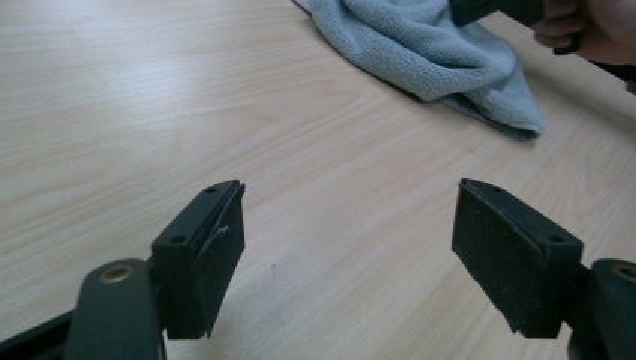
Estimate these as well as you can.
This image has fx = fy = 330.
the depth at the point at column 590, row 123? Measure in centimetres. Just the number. 34.5
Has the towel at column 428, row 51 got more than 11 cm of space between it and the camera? Yes
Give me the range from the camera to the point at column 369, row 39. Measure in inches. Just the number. 11.0
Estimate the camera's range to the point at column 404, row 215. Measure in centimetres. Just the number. 18.7
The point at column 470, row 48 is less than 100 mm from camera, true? No
